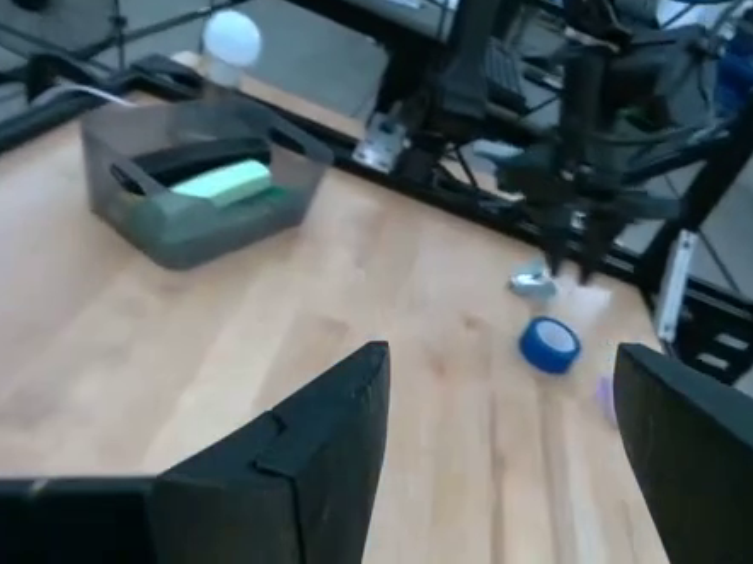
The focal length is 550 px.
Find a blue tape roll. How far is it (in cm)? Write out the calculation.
Location: (551, 345)
Opposite edges: (525, 329), (573, 361)
Size in pixels = sqrt((573 - 525)^2 + (361 - 329)^2) = 58 px
True size: about 5.7 cm
Distance from the camera = focal length * true size / size in pixels = 550 * 5.7 / 58 = 54.1 cm
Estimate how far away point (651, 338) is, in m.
0.696
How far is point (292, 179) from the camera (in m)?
0.565
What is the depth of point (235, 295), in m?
0.471
